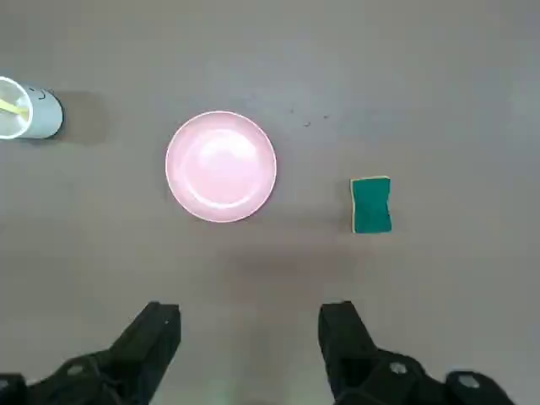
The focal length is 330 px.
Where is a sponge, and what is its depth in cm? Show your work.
Location: (369, 191)
Edge pixels: (370, 177), (371, 233)
Size in the image = √((371 − 370)² + (233 − 177)²) = 56 px
Real size ≈ 10.3 cm
Distance = focal length × real size / size in the image = 330 × 10.3 / 56 = 60.7 cm
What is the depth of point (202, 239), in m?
0.626
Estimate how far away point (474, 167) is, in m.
0.600
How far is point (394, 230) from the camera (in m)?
0.620
